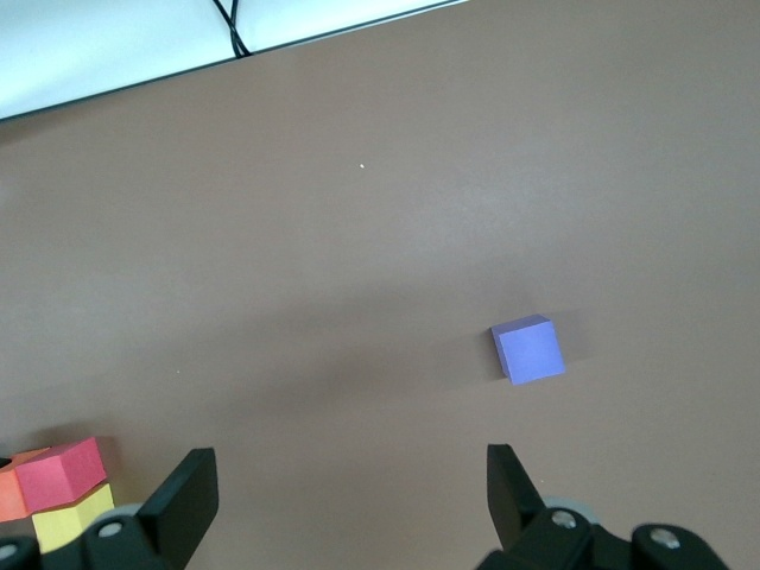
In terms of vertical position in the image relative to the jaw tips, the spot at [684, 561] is further down.
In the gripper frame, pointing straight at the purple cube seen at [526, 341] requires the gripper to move down.
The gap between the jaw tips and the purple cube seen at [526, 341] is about 382 millimetres.
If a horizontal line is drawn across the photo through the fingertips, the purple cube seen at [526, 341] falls above it.
